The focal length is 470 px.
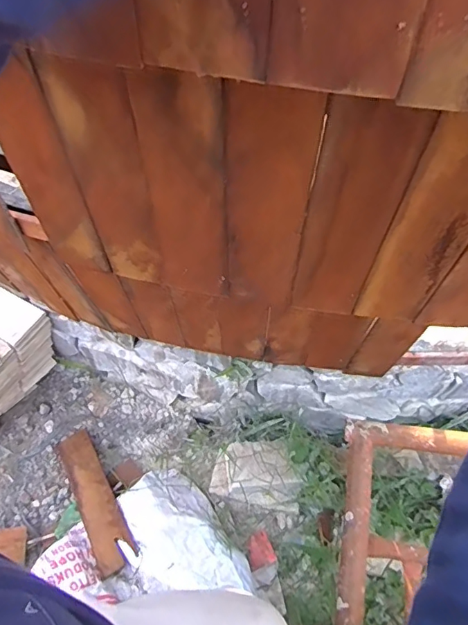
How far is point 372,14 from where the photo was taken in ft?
0.808

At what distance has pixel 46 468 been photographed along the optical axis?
45.16 inches

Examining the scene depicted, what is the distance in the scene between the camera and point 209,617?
596 millimetres

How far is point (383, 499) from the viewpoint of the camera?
1016 millimetres

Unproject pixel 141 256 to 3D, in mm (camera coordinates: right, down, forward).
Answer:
(-114, -69, 581)

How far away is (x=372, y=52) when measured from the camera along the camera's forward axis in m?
0.260

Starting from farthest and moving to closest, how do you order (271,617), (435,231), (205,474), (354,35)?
(205,474), (271,617), (435,231), (354,35)

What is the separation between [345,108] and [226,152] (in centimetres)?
10.6

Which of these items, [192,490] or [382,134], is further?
[192,490]

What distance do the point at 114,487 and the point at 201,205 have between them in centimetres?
82.9

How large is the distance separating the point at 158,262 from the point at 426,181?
0.316m

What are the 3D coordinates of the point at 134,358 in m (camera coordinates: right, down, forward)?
(-0.231, 0.107, 1.095)

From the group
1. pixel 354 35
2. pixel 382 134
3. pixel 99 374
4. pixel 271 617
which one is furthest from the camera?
pixel 99 374

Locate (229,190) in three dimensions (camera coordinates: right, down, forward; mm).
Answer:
(-4, -116, 448)

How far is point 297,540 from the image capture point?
979 millimetres

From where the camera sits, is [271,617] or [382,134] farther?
[271,617]

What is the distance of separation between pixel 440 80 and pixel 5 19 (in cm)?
22.3

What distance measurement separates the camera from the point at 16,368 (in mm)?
1073

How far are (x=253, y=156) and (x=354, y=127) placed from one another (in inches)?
3.47

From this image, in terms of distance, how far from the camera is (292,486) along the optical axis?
3.484ft

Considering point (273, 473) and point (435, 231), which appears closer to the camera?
point (435, 231)

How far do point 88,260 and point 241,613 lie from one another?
0.506 m

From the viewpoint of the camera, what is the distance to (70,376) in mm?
1238
